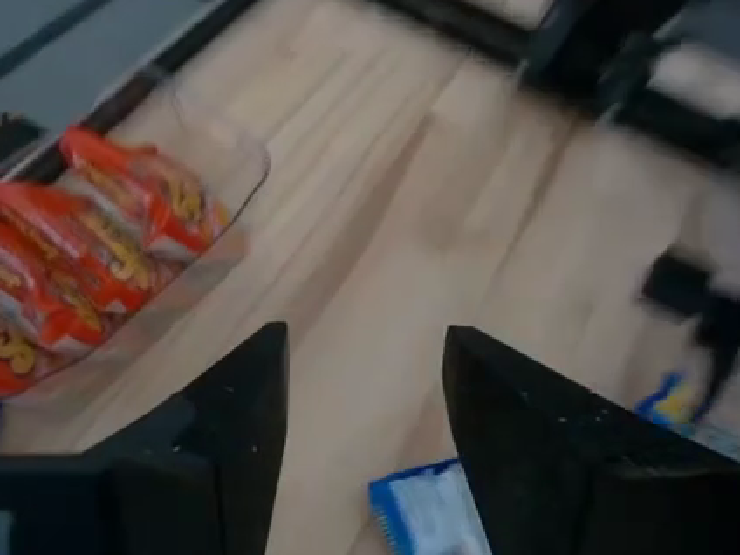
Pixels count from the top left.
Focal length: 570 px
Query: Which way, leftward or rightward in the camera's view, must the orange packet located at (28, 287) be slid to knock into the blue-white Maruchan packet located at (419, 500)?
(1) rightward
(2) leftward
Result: 1
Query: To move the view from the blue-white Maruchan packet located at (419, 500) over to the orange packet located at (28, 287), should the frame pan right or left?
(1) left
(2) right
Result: 1
